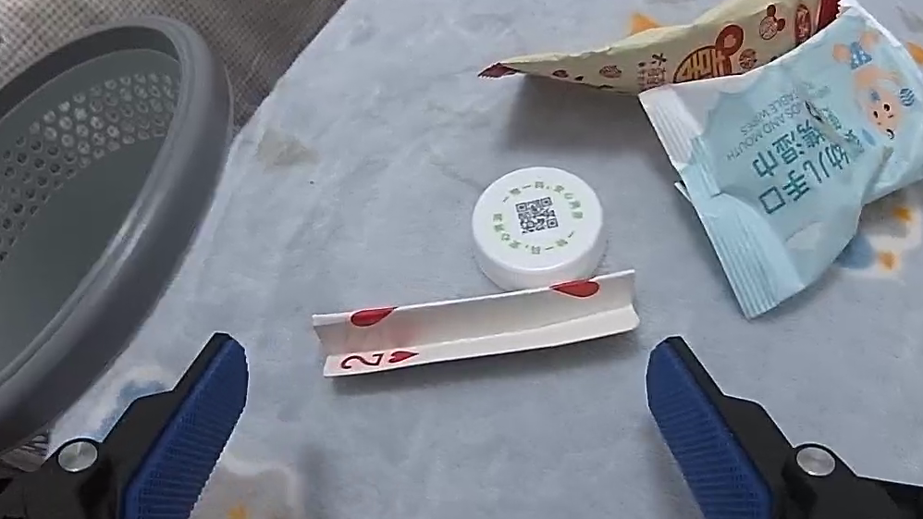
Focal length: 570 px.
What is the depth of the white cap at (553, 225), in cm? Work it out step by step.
True size ≈ 3.7 cm
Opposite edges: (473, 235), (603, 219)
Size in pixels = √((603 - 473)² + (235 - 219)²) = 131 px
Distance from the camera = focal length · true size / size in pixels = 570 · 3.7 / 131 = 16.1 cm
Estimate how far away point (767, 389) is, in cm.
12.5
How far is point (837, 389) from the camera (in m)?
0.119
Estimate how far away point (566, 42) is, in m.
0.221
